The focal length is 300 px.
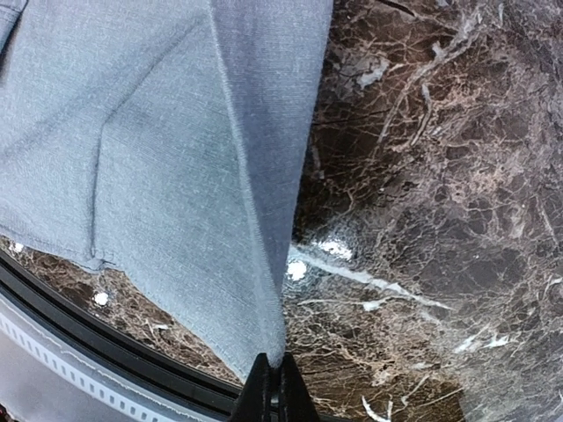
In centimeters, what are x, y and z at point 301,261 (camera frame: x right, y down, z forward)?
(1.3, 2.3, 13.8)

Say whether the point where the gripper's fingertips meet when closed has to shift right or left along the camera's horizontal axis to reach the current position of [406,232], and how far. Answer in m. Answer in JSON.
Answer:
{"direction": "right", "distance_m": 0.060}

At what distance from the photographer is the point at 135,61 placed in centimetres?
11.1

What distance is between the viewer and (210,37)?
10.4 cm

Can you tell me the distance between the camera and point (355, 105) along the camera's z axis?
11.0 centimetres

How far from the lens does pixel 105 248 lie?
0.148 m

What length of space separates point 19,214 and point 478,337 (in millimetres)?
298

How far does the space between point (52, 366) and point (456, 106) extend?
364mm

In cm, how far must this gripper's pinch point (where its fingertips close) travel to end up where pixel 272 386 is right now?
1.7

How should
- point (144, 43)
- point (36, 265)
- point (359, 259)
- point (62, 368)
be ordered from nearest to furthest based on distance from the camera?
point (144, 43) → point (359, 259) → point (36, 265) → point (62, 368)

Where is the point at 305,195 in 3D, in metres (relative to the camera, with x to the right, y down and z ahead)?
(0.013, -0.007, 0.126)

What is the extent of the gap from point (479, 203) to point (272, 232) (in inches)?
3.86

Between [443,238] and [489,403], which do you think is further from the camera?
[489,403]

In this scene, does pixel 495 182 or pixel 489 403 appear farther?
pixel 489 403

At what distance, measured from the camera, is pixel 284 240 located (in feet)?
0.428

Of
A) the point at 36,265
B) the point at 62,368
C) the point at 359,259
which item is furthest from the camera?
the point at 62,368

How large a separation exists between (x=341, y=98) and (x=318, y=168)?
30 millimetres

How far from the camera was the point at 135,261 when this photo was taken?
148 millimetres

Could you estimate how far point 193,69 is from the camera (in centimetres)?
11.0

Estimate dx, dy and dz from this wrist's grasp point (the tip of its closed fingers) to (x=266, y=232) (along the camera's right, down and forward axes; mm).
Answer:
(-4, -43, 37)

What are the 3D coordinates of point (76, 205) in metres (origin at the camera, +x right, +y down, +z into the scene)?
(-0.106, -0.003, 0.139)

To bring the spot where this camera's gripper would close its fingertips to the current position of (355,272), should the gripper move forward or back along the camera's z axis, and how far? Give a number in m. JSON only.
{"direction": "forward", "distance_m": 0.043}

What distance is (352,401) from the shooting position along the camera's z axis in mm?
174

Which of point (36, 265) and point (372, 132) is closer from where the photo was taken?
point (372, 132)

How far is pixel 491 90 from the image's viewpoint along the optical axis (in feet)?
0.324

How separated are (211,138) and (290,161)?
0.034 m

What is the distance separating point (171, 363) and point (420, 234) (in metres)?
0.173
